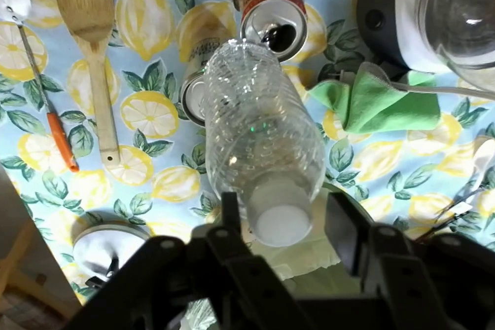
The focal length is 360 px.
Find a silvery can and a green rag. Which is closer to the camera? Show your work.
Silvery can: pixel (272, 10), depth ≈ 28.6 cm
Green rag: pixel (373, 107), depth ≈ 44.8 cm
Depths: 28.6 < 44.8
Closer to the camera: silvery can
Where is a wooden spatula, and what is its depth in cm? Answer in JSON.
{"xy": [86, 6], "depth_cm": 41.8}
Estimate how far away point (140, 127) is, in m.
0.52
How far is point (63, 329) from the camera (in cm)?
8.4
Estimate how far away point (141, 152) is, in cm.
54.7
